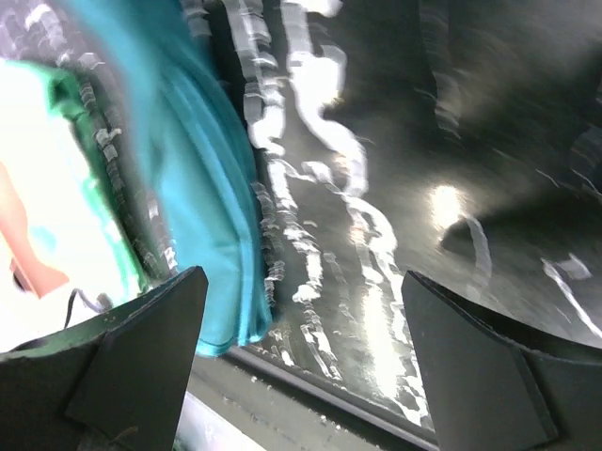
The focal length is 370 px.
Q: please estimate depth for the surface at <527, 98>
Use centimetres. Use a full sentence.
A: The range from the camera to the surface at <527, 98> is 11.2 cm.
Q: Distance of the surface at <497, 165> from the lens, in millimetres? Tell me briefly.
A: The surface at <497, 165> sits 126 mm from the camera.
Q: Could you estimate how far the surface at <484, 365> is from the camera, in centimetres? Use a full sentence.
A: The distance between the lens and the surface at <484, 365> is 8.0 cm.
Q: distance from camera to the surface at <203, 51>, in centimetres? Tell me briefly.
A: The depth of the surface at <203, 51> is 19.8 cm.
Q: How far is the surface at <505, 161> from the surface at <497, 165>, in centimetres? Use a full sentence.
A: A straight line from the surface at <505, 161> to the surface at <497, 165> would be 0.3 cm long.
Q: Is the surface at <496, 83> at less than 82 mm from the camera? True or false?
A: false
